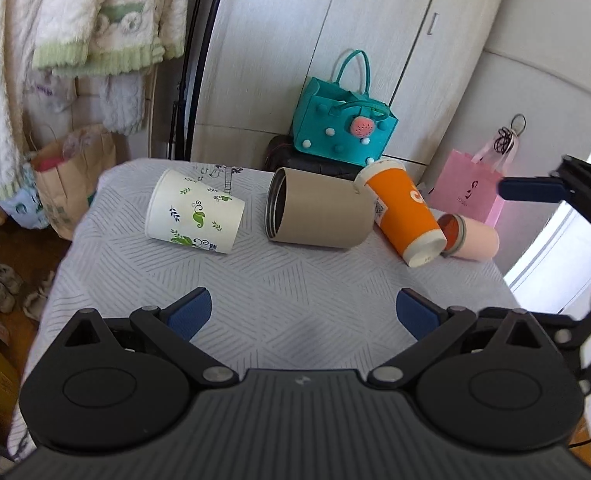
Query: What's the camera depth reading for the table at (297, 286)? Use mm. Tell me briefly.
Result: Somewhere near 272 millimetres.
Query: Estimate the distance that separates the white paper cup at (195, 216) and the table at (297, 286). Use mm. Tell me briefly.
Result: Around 114 millimetres.
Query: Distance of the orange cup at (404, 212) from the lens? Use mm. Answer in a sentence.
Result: I'd estimate 333 millimetres.
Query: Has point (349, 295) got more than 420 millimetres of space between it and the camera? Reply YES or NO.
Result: NO
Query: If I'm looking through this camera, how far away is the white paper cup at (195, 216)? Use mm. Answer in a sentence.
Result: Its depth is about 231 millimetres.
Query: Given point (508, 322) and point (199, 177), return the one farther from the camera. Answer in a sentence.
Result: Point (199, 177) sits farther back.
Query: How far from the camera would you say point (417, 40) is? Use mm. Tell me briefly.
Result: Somewhere near 792 millimetres.
